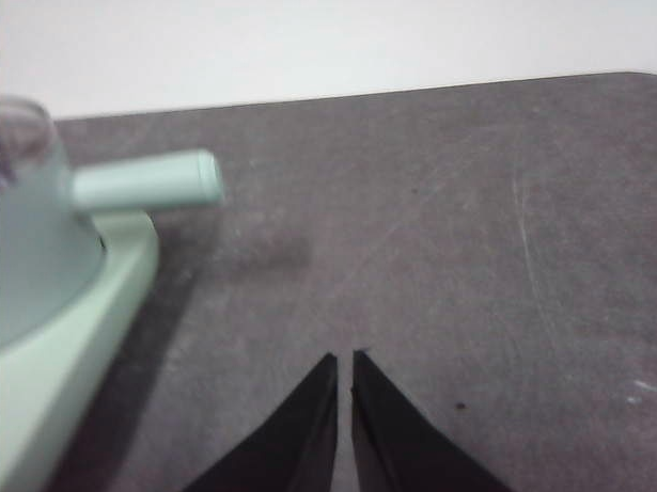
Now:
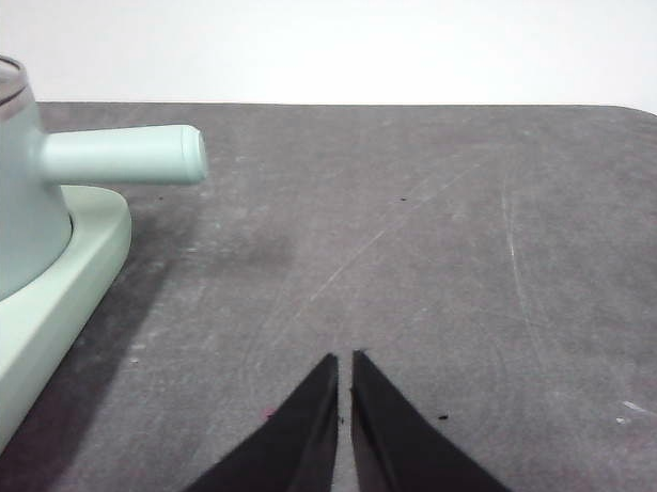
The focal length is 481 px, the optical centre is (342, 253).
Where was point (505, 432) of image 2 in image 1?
[520, 417]
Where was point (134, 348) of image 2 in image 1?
[170, 356]
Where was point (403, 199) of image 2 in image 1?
[414, 190]
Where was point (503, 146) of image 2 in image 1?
[513, 127]
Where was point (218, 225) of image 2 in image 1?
[238, 232]
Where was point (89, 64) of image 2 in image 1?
[102, 78]
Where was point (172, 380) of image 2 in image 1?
[207, 385]
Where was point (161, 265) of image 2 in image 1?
[189, 274]
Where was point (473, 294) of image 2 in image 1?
[486, 283]
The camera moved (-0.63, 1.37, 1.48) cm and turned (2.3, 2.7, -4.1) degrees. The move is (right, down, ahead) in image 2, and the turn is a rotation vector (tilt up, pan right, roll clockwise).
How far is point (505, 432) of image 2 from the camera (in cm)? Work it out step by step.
Match in image 1: (520, 417)
Lens distortion: small
With the camera's turn undone = (520, 417) rotated by (-2.3, -2.7, 4.1) degrees = (484, 448)
Disparity in x = 484 − 505 = -21 px
Pixels from centre = 484 − 342 = 142 px
Depth = (focal length × move right − pixels from centre × move ahead) ÷ disparity = (481 × (-0.63) − 142 × 1.48) ÷ (-21) = (-303.03 − 210.16) ÷ (-21) = -513.19 ÷ (-21) = 24.4 cm
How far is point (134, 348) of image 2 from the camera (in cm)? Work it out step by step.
Match in image 1: (170, 356)
Lens distortion: small
With the camera's turn undone = (170, 356) rotated by (-2.3, -2.7, 4.1) degrees = (134, 365)
Disparity in y = 365 − 348 = 17 px
Pixels from centre = 365 − 253 = 112 px
Depth = (focal length × move down − pixels from centre × move ahead) ÷ disparity = (481 × 1.37 − 112 × 1.48) ÷ 17 = (658.97 − 165.76) ÷ 17 = 493.21 ÷ 17 = 29.0 cm
